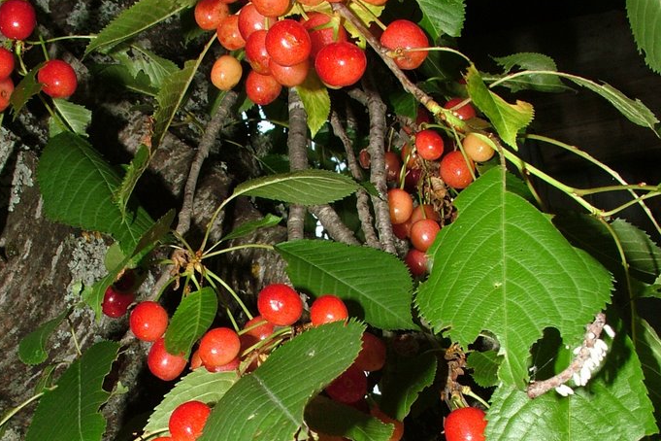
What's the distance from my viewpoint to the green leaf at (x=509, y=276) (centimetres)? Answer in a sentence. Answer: The camera sees the green leaf at (x=509, y=276) at a depth of 38.1 cm.
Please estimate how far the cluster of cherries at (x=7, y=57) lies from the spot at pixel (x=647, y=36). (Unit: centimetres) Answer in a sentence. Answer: The vector from the cluster of cherries at (x=7, y=57) to the spot at pixel (x=647, y=36) has a length of 30.9 cm.
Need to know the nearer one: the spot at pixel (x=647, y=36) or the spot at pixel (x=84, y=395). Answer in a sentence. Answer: In the comparison between the spot at pixel (x=647, y=36) and the spot at pixel (x=84, y=395), the closer to the camera is the spot at pixel (x=84, y=395).
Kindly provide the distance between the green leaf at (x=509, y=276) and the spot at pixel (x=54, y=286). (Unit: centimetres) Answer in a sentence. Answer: The segment joining the green leaf at (x=509, y=276) and the spot at pixel (x=54, y=286) has a length of 28.0 cm.
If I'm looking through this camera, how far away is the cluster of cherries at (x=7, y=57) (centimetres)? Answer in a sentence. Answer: In this image, the depth of the cluster of cherries at (x=7, y=57) is roughly 53.8 cm.
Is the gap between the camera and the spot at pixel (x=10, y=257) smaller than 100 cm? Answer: yes
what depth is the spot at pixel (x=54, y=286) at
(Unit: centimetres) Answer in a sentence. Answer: From the viewpoint of this photo, the spot at pixel (x=54, y=286) is 58.7 cm away.
